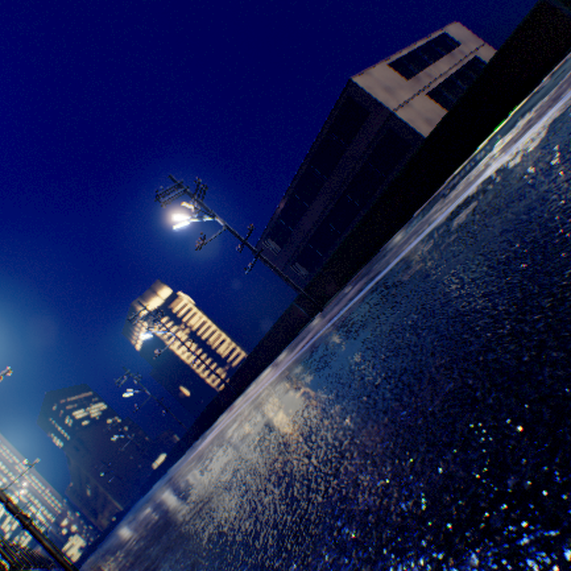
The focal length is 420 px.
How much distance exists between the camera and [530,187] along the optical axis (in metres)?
2.99

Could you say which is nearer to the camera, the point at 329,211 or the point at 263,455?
the point at 263,455

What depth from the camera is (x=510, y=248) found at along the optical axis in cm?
227

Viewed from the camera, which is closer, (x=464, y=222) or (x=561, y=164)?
(x=561, y=164)

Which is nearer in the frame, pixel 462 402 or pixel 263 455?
pixel 462 402

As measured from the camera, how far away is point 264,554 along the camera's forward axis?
1.76m

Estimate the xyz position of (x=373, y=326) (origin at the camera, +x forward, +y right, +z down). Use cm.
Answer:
(399, 80, 39)

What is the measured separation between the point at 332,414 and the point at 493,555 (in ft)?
6.21

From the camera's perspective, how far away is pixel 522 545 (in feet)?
2.54

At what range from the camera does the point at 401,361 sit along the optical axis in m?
2.31

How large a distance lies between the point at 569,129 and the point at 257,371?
24.2 meters

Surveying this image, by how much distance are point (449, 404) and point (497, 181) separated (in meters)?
3.70

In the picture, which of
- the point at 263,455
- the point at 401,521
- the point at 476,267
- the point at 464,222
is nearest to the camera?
the point at 401,521

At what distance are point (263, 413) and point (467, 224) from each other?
401 cm

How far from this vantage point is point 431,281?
3.33m

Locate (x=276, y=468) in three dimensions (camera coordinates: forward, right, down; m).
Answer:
(2.81, -0.07, 1.25)

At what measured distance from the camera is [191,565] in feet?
8.82

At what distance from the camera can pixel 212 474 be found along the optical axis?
5.79m

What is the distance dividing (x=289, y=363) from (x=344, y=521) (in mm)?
9050

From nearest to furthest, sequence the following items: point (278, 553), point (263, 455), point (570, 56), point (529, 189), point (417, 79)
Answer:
point (278, 553), point (529, 189), point (263, 455), point (570, 56), point (417, 79)

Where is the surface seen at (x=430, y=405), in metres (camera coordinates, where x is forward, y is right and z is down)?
(1.57, 0.52, 0.44)

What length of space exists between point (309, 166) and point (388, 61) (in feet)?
25.5

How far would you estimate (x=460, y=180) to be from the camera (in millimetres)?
8950
